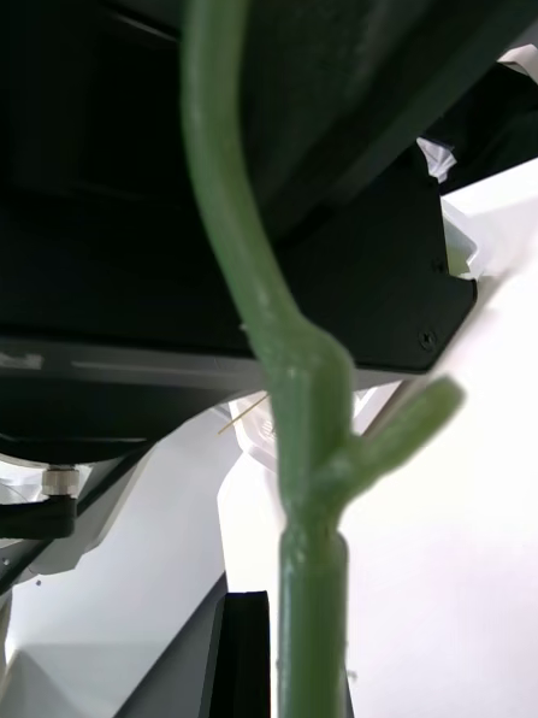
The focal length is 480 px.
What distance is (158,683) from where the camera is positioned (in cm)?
241.3

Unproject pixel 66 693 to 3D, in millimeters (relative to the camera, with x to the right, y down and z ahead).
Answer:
(-1099, 1817, 2488)

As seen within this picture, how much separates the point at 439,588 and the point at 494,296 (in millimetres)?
321

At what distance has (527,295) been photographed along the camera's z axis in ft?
1.54

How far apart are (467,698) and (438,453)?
0.20 metres

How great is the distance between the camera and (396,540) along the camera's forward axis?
1.344 feet

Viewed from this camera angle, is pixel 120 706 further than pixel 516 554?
Yes

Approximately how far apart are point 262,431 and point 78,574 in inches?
88.94

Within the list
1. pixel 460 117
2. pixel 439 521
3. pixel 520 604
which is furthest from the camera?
pixel 460 117

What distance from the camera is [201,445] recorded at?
2.41 m

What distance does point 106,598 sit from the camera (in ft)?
8.04

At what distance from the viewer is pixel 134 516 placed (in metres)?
2.40

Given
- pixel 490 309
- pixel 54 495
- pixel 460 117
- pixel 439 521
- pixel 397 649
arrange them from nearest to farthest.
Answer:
pixel 54 495 < pixel 397 649 < pixel 439 521 < pixel 490 309 < pixel 460 117

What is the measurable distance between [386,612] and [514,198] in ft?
1.77

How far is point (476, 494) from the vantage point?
1.194 feet

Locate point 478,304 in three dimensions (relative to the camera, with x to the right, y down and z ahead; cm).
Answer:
(23.9, -6.3, 54.2)

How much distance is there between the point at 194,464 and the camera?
2.42m

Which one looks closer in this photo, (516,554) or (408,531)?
(516,554)

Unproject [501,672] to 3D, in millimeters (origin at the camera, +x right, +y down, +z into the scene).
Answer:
(133, 179, 263)

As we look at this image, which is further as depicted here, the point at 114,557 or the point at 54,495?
the point at 114,557

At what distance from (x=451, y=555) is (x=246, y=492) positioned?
506mm

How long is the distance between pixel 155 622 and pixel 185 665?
0.34 meters

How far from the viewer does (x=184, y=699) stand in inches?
82.27
